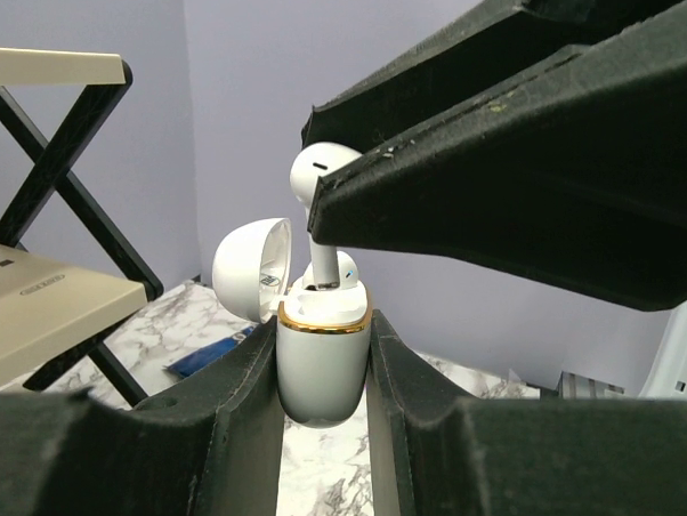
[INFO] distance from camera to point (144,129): 0.771 m.
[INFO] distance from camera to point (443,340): 0.792 m.
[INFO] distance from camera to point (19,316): 0.372 m.
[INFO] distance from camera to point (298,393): 0.105 m.
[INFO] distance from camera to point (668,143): 0.068 m.
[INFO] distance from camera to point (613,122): 0.066 m.
